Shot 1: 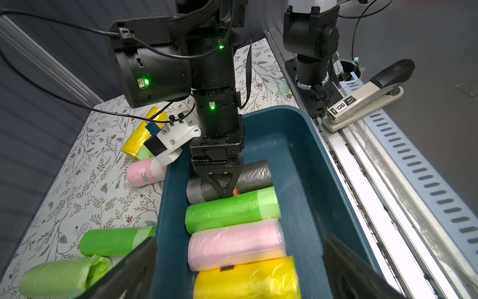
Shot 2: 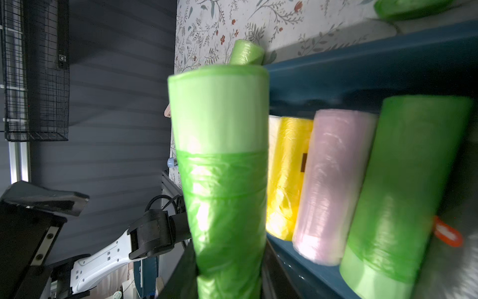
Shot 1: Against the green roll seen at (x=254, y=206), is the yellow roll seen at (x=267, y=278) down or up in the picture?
down
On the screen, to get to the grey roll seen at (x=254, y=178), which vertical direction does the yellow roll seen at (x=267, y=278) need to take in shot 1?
up
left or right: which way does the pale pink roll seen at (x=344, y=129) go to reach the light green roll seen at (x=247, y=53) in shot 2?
left
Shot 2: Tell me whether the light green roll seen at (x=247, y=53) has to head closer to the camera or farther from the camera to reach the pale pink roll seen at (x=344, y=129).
closer
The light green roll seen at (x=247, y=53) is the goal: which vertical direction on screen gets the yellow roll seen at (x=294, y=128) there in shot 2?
up
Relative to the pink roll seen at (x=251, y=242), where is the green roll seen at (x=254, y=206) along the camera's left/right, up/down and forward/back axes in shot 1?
0.7 cm right, 3.2 cm up and 3.1 cm forward
